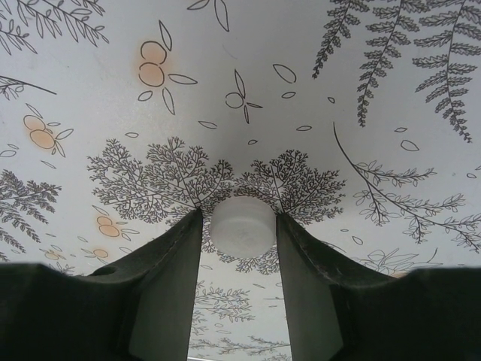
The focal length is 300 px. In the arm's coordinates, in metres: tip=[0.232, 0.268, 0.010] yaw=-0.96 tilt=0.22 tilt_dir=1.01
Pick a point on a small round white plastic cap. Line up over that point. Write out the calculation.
Small round white plastic cap: at (243, 222)
Spot straight below the gripper: (238, 217)
Error right in the picture ~ 0.003 m
Error up in the picture ~ 0.005 m
Picture right, in the arm's axes = (cos(yaw), sin(yaw)) = (cos(-0.96), sin(-0.96)) = (0.574, -0.819)
Picture up, in the arm's axes = (-sin(yaw), cos(yaw)) = (0.819, 0.574)
Move = error right * picture right + error up * picture up = 0.003 * (0.574, -0.819) + 0.005 * (0.819, 0.574) = (0.006, 0.000) m
Target = tip + move = (0.232, 0.268) + (0.006, 0.000) = (0.238, 0.268) m
Distance to move = sqrt(0.006**2 + 0.000**2) = 0.006 m
Lined up before moving (within 0.02 m)? 0.006 < 0.02, so yes
